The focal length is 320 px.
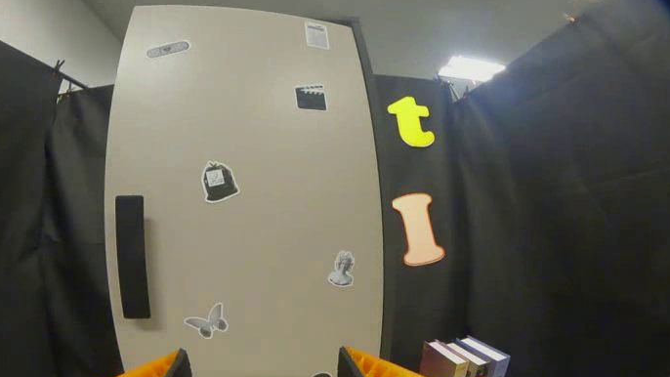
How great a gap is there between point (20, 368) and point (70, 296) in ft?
1.208

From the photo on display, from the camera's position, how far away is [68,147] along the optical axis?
85.9 cm

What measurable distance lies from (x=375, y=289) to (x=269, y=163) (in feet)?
0.681

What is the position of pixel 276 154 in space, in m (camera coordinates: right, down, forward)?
(-0.061, -0.042, 0.335)

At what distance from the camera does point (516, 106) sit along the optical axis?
0.962 metres

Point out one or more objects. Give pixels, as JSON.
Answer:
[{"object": "black handle", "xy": [133, 256]}]

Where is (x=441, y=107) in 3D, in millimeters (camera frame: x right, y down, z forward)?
(456, -385, 1251)

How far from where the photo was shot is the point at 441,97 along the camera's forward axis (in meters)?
1.271

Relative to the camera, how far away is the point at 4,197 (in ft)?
1.991

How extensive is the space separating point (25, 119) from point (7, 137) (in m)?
0.130

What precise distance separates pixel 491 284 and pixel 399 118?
2.478 ft

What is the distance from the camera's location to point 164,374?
9.6 centimetres

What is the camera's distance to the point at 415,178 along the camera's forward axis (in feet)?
3.679

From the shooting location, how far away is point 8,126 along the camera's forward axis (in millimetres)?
635

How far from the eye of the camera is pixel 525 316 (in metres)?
0.777

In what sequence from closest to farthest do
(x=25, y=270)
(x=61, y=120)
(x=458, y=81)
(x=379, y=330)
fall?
1. (x=379, y=330)
2. (x=25, y=270)
3. (x=61, y=120)
4. (x=458, y=81)

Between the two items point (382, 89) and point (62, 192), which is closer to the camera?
point (62, 192)

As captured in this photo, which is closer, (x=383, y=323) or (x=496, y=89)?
(x=383, y=323)
